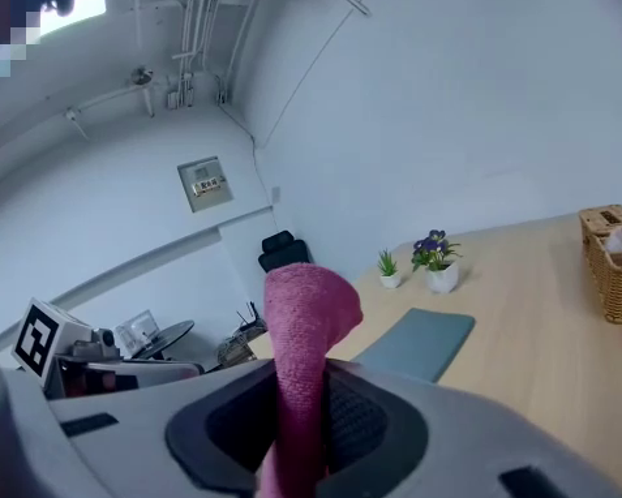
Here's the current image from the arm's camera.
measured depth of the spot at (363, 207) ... 1.4 meters
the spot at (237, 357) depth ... 1.7 meters
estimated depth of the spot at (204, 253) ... 2.0 meters
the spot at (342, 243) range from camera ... 1.7 meters
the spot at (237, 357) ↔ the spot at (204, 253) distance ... 1.2 meters
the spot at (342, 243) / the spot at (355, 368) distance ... 1.7 meters
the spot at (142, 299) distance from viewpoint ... 1.6 meters
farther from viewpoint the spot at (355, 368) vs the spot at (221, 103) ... the spot at (221, 103)
